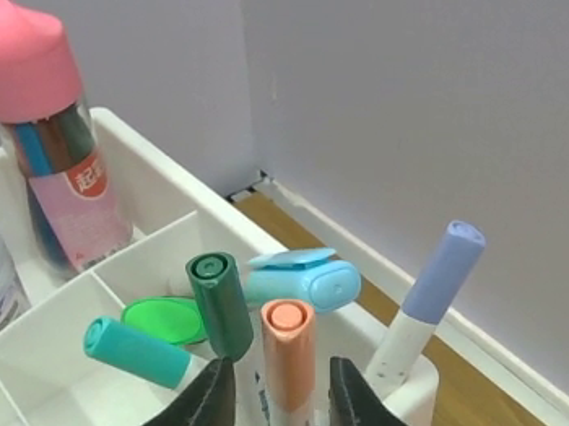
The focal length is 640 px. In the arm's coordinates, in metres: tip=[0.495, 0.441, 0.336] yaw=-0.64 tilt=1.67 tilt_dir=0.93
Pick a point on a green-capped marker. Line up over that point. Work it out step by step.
Green-capped marker: at (210, 270)
Going straight down, the gripper lands at: (280, 374)
Error right in the picture ≈ -0.018 m
Error up in the picture ≈ 0.028 m
Picture right, in the arm's axes = (cos(yaw), sin(yaw)) = (cos(-0.64), sin(-0.64)) = (0.802, -0.597)
Picture up, in the arm's axes = (-sin(yaw), cos(yaw)) = (0.597, 0.802)
Move = error right × picture right + error up × picture up = -0.018 × (0.802, -0.597) + 0.028 × (0.597, 0.802) = (0.002, 0.033) m
New position = tip + move = (0.495, 0.441) + (0.002, 0.033) = (0.497, 0.474) m
Distance to move = √(0.002² + 0.033²) = 0.033 m
Lined up already (within 0.02 m)? 0.033 ≥ 0.02, so no
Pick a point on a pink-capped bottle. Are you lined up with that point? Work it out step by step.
Pink-capped bottle: at (15, 54)
Going straight down, the gripper lands at: (280, 374)
Error right in the picture ≈ -0.103 m
Error up in the picture ≈ 0.144 m
Picture right, in the arm's axes = (cos(yaw), sin(yaw)) = (cos(-0.64), sin(-0.64)) = (0.802, -0.597)
Picture up, in the arm's axes = (-sin(yaw), cos(yaw)) = (0.597, 0.802)
Move = error right × picture right + error up × picture up = -0.103 × (0.802, -0.597) + 0.144 × (0.597, 0.802) = (0.003, 0.177) m
New position = tip + move = (0.495, 0.441) + (0.003, 0.177) = (0.498, 0.618) m
Distance to move = √(0.003² + 0.177²) = 0.177 m
Lined up (within 0.02 m)? 0.177 ≥ 0.02, so no
